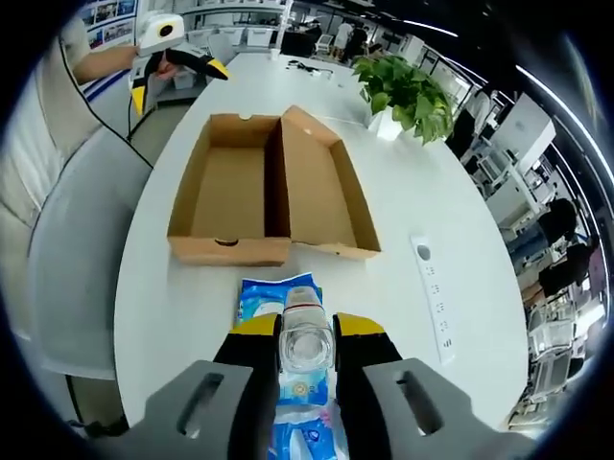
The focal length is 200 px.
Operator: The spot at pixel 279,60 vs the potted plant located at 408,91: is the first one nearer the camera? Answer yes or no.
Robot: no
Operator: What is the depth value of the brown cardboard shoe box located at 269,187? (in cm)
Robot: about 38.1 centimetres
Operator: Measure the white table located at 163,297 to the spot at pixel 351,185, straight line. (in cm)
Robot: about 39.3 centimetres
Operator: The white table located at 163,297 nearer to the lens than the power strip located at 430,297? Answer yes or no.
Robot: yes
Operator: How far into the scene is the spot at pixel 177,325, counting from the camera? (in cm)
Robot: about 21.8 centimetres
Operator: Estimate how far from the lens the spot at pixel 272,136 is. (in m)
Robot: about 0.407 metres
